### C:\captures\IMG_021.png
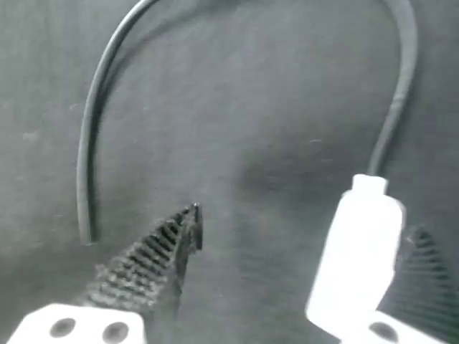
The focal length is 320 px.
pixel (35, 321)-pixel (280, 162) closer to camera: pixel (35, 321)
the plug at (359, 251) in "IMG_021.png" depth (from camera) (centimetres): 12
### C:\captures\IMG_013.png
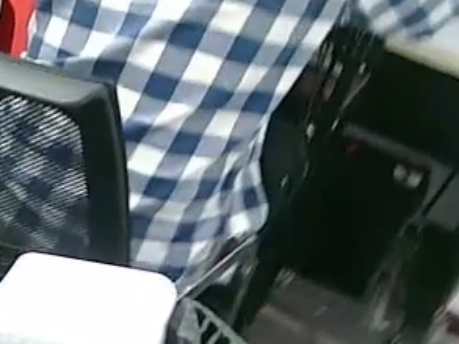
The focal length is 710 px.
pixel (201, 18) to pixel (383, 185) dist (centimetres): 103
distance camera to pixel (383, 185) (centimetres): 164
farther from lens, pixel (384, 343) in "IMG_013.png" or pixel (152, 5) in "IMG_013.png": pixel (384, 343) in "IMG_013.png"
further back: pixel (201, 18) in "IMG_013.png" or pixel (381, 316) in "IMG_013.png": pixel (381, 316) in "IMG_013.png"
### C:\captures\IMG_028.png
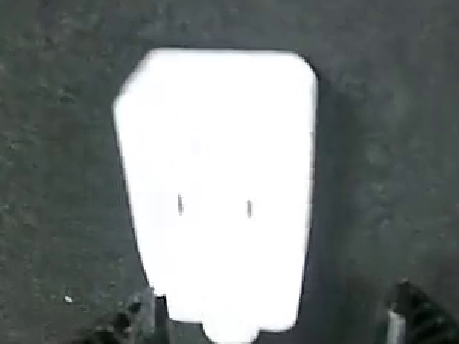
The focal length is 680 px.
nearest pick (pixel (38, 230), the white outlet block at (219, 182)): white outlet block at (219, 182)
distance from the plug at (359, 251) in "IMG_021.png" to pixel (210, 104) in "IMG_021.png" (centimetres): 8
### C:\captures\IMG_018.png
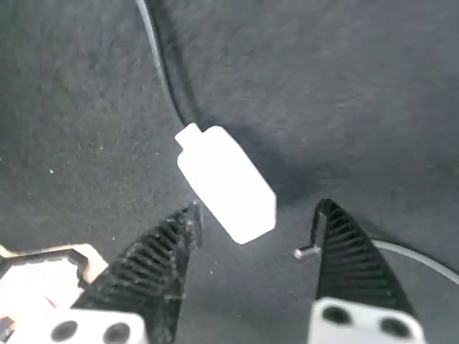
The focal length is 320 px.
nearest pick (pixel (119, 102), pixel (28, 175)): pixel (119, 102)
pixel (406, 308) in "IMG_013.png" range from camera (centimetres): 178
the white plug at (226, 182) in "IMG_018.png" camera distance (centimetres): 14
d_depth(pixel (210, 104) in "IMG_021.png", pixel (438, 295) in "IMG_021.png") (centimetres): 5
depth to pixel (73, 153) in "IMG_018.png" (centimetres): 16
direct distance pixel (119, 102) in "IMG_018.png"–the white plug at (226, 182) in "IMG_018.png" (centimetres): 6
